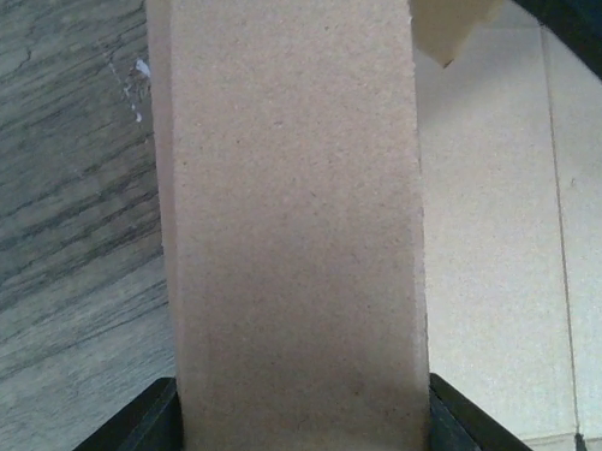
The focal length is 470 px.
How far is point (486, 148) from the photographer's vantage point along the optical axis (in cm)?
18.1

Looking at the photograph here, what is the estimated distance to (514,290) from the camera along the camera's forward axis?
0.598ft

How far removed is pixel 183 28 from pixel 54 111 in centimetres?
12.7

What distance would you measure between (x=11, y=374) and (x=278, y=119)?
0.163m

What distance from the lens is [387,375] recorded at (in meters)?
0.073

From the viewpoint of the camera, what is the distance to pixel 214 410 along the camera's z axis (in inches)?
2.90

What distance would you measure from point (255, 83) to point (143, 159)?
12.0cm

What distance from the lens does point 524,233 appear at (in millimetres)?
183

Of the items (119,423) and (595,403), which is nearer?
(119,423)

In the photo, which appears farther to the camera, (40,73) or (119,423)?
(40,73)

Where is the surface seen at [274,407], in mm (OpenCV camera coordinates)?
(-4, 28, 73)

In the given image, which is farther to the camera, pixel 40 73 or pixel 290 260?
pixel 40 73

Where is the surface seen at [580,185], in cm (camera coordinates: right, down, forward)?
(11.1, -1.6, 18.7)

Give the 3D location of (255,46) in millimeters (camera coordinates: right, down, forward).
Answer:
(-7, -27, 71)

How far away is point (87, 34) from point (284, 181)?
5.64 inches

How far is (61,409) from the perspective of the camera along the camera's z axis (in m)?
0.176

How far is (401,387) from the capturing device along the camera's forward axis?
0.242 ft

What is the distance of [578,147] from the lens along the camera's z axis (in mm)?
186

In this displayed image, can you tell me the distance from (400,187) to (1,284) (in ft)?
0.534

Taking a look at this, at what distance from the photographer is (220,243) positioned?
0.072 meters
